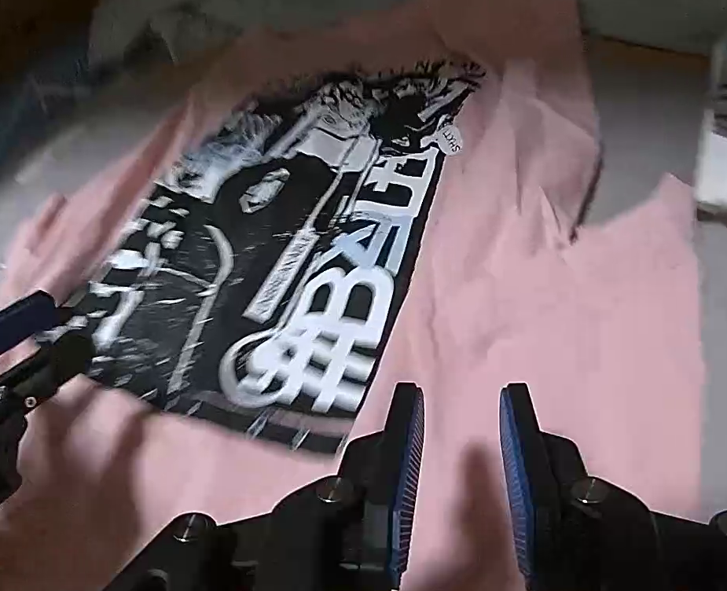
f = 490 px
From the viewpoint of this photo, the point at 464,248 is 22.3 centimetres away.
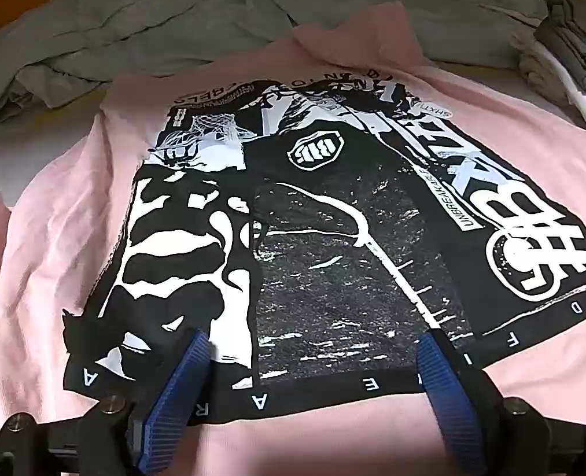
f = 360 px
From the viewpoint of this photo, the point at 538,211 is 15.3 centimetres away.
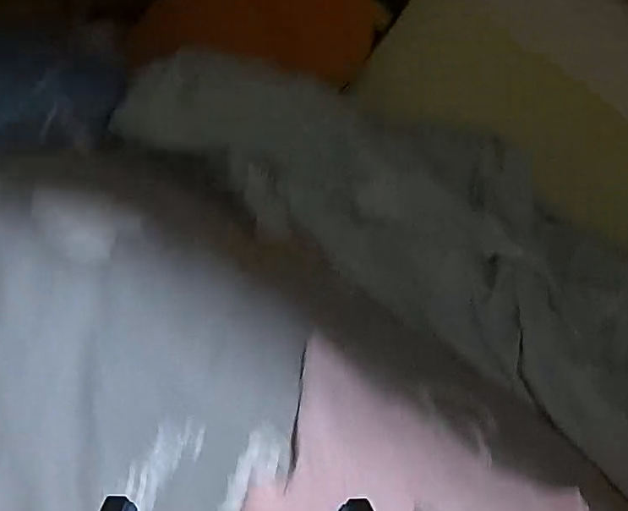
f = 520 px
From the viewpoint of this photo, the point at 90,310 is 32.1 centimetres away.
